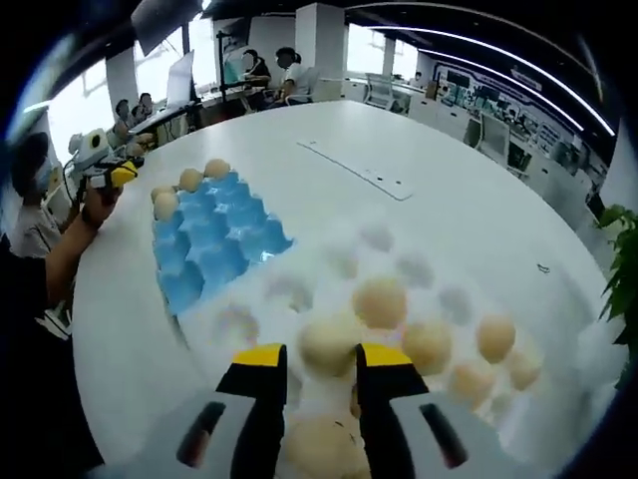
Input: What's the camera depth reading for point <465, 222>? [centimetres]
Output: 27.6
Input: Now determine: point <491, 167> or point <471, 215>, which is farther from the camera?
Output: point <491, 167>
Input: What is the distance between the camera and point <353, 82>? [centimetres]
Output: 243.6
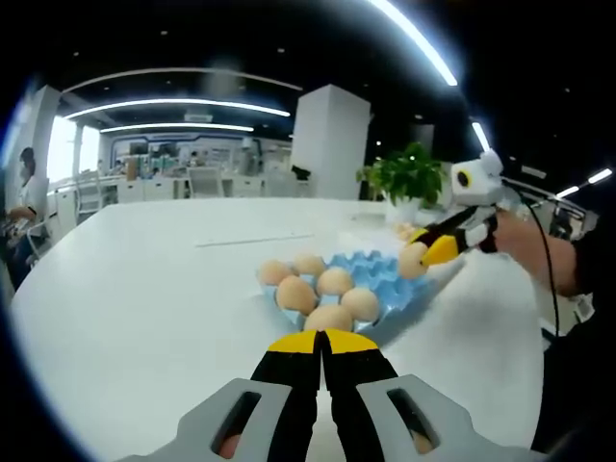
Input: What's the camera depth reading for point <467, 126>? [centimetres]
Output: 264.7
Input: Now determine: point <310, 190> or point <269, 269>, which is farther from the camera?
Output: point <310, 190>
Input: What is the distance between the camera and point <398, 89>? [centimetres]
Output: 273.8
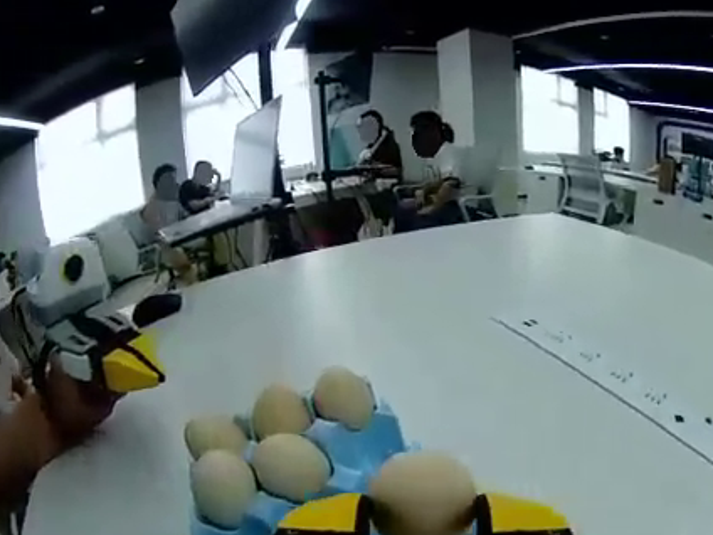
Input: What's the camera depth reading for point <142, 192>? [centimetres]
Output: 389.1
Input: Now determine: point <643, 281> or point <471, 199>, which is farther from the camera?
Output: point <471, 199>
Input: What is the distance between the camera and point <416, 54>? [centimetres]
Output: 430.5
